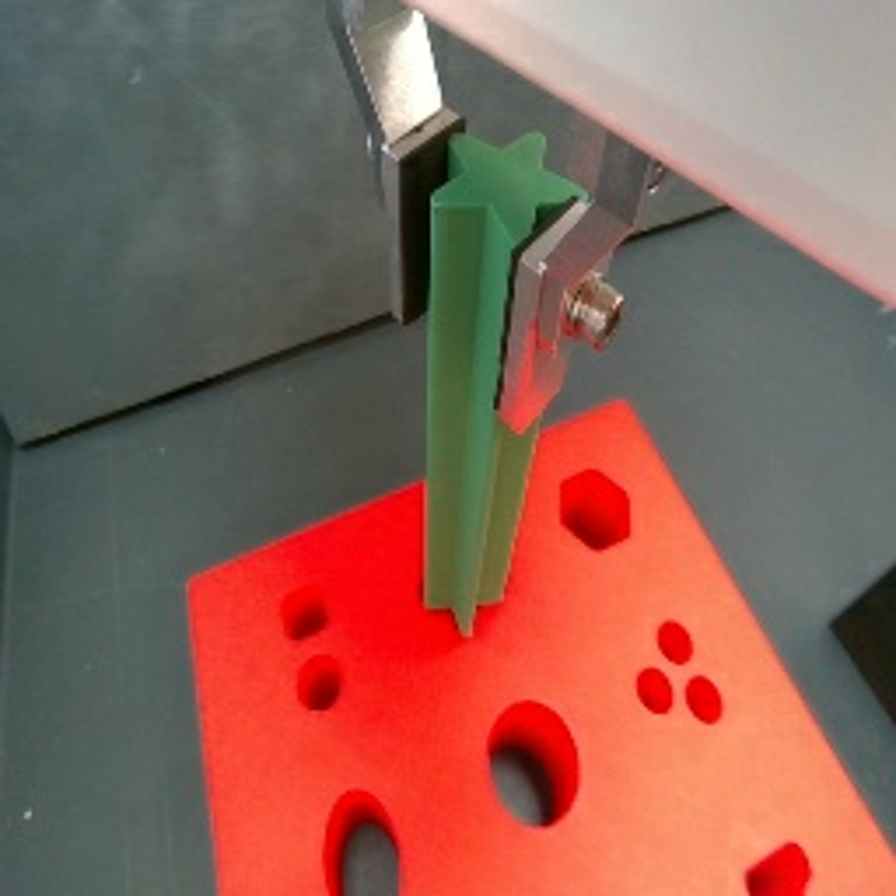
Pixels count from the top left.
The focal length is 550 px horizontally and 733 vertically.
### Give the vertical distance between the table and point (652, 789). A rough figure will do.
5 centimetres

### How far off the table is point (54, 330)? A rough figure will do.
4 centimetres

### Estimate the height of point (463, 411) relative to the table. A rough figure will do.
15 centimetres

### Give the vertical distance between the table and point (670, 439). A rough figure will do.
0 centimetres

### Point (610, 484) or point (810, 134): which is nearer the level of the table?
point (610, 484)

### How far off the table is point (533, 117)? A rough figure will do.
7 centimetres

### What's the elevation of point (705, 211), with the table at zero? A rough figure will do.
0 centimetres

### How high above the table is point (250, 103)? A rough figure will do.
10 centimetres

